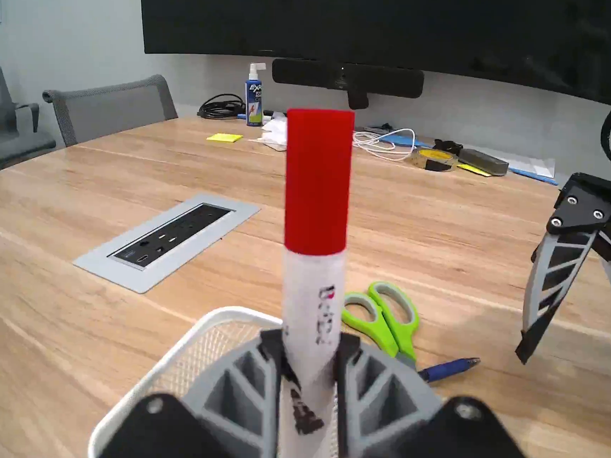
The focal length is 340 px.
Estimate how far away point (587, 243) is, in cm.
16.0
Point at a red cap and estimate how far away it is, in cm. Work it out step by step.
Location: (319, 135)
Endpoints: (317, 255), (321, 109)
Apparent size = √((321 − 317)² + (255 − 109)²) = 146 px
Actual size ≈ 3.5 cm
Distance = focal length × actual size ÷ apparent size = 340 × 3.5 ÷ 146 = 8.2 cm
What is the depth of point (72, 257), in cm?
39.1
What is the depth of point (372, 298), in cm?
35.1
